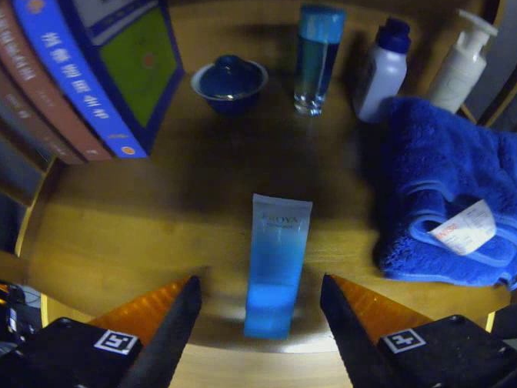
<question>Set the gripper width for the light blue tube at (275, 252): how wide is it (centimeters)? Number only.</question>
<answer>3.4</answer>
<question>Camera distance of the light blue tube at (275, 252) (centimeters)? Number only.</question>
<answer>16.8</answer>
